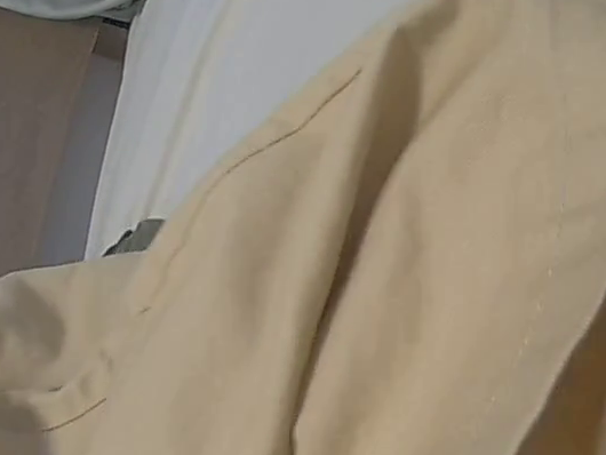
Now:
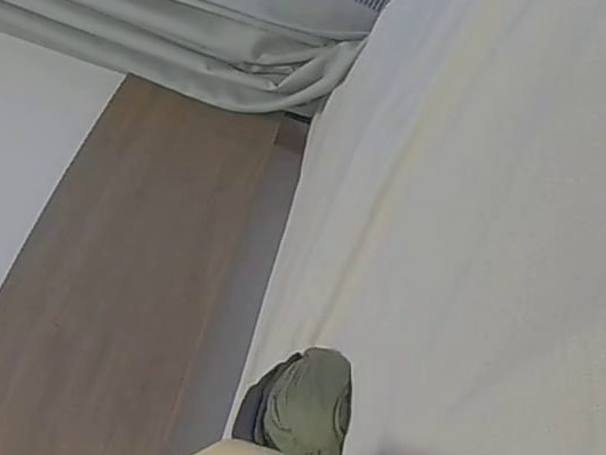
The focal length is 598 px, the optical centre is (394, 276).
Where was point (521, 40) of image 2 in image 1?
out of view
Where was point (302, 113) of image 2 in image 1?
[120, 18]
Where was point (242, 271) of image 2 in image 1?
[69, 182]
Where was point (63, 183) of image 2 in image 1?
out of view
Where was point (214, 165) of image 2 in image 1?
[31, 77]
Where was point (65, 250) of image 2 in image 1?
out of view
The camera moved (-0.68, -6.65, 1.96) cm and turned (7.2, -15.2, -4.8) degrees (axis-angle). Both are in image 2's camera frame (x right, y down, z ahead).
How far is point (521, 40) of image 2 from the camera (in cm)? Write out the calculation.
Match in image 1: out of view, so can't triangulate
Depth by eye ≈ 41.7 cm
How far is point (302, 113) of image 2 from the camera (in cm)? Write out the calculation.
Match in image 1: (120, 18)
Lens distortion: too large to triangulate
Depth by eye ≈ 136.2 cm
